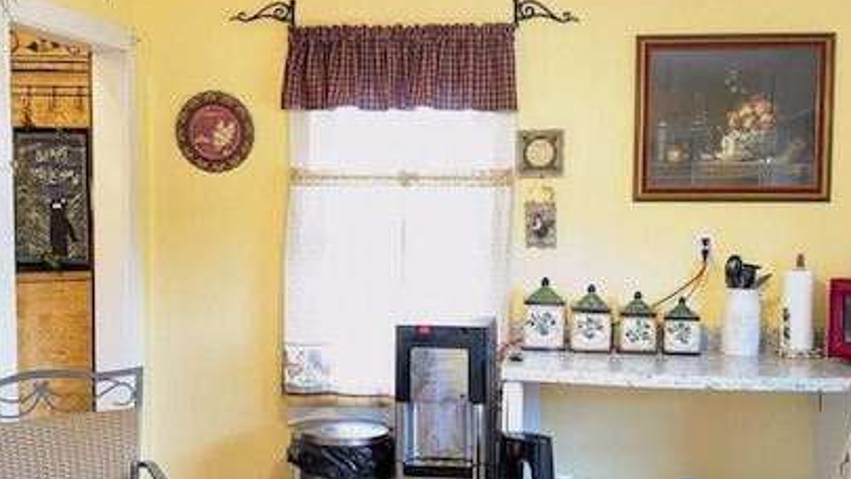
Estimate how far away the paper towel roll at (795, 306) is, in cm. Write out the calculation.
Edges: (798, 268), (796, 354)
Physical span ≈ 31.0 cm
Apparent span = √((798 − 796)² + (354 − 268)²) = 86 px
Focal length ≈ 940 px
Distance = focal length × physical span / apparent span = 940 × 31.0 / 86 = 338.8 cm
